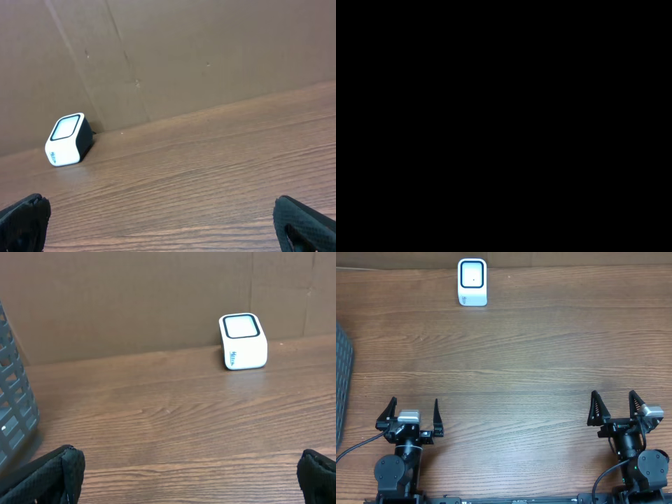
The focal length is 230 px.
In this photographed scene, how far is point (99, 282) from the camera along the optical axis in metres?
0.57

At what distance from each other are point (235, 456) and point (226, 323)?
1.018 feet

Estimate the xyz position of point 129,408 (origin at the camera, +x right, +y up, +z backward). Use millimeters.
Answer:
(-67, -54, -413)

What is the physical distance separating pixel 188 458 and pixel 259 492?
0.09 metres

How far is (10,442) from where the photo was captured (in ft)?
0.99

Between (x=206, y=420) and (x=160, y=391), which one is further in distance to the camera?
(x=160, y=391)

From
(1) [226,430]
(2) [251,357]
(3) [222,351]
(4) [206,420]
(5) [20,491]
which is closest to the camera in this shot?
(5) [20,491]

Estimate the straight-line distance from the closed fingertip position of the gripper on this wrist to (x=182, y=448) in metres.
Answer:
0.23

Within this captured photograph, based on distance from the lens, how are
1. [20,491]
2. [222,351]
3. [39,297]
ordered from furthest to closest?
[39,297] → [222,351] → [20,491]

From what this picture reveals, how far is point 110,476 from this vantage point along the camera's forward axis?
11.58 inches

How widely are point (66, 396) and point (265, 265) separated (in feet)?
1.74

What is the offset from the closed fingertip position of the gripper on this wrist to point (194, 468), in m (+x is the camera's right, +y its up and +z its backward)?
(0.025, -0.079, -0.186)

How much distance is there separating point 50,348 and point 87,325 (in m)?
0.14

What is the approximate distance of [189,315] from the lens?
59.1 cm

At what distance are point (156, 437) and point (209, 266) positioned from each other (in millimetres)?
413

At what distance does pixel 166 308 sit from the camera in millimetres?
588

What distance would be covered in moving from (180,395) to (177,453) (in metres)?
0.14

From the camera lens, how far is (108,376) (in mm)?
535

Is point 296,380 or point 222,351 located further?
point 222,351

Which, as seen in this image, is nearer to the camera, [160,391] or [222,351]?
[160,391]

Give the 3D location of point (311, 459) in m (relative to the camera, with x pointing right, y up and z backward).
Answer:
(0.055, -0.031, -0.082)

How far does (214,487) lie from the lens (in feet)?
0.84

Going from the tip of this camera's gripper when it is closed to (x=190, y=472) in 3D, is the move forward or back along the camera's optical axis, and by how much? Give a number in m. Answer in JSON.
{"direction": "forward", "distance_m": 0.183}

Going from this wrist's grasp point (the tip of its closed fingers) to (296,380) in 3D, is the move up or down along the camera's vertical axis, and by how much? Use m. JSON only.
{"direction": "up", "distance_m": 0.029}

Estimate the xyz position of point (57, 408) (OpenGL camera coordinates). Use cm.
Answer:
(-21.1, -5.8, -45.3)

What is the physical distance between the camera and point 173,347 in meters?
0.64

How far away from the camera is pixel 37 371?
2.043 feet
